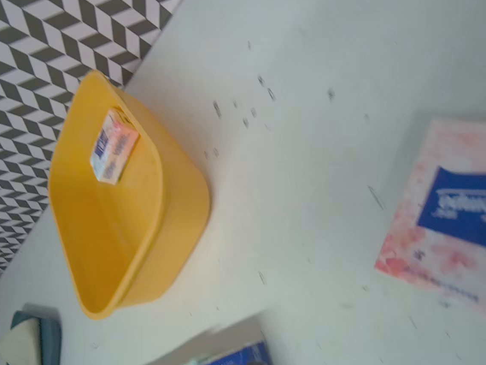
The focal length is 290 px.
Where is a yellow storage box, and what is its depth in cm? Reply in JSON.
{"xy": [130, 226], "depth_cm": 32.3}
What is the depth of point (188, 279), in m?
0.26
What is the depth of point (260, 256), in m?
0.22
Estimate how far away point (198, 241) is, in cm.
25.8
